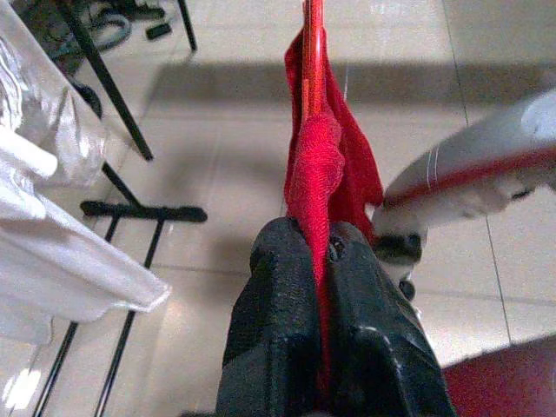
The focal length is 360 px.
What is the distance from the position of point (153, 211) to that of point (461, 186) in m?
0.828

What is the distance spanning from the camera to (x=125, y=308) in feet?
2.813

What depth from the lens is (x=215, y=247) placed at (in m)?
0.947

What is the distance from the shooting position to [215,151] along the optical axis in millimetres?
1118

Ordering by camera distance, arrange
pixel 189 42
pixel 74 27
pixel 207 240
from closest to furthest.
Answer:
pixel 74 27, pixel 207 240, pixel 189 42

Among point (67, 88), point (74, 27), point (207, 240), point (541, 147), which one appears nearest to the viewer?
point (541, 147)

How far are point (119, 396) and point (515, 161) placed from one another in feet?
2.827

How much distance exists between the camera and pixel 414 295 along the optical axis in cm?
84.1

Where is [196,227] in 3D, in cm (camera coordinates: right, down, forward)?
(-23.6, 4.3, 98.1)

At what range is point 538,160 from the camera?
304mm

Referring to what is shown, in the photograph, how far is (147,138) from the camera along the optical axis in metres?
1.165

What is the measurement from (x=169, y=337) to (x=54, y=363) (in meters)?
0.277

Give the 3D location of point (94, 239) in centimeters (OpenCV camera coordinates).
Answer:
(-31.2, 4.6, 58.3)

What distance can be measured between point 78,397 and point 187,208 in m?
0.503

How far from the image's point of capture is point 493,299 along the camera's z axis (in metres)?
0.825

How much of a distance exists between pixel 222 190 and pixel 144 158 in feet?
0.974

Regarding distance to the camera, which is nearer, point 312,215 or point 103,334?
point 312,215

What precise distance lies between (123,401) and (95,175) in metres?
0.495

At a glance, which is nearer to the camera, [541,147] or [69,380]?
[541,147]

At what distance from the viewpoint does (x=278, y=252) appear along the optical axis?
70 mm

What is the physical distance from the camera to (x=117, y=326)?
0.852 m

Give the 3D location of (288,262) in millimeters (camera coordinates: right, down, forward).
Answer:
(1, 10, 67)

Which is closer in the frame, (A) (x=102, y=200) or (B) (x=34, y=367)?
(B) (x=34, y=367)
